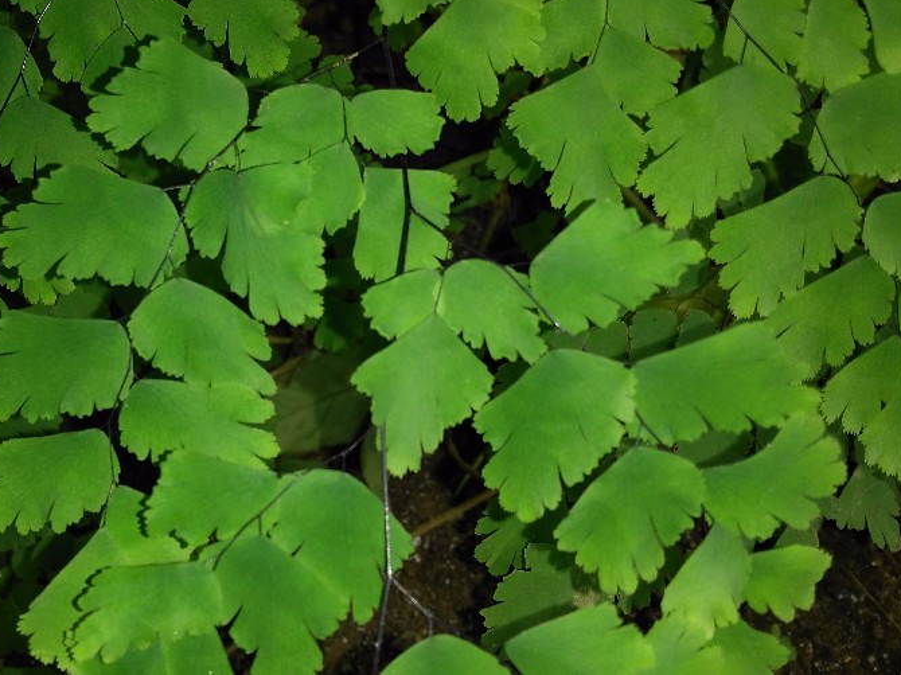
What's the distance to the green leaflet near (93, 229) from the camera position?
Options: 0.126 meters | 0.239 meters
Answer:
0.126 meters
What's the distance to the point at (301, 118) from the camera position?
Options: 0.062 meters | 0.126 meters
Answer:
0.126 meters
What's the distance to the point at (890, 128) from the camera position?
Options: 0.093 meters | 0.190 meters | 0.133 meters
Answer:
0.133 meters
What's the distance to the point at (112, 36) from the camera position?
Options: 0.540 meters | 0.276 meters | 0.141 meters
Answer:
0.141 meters
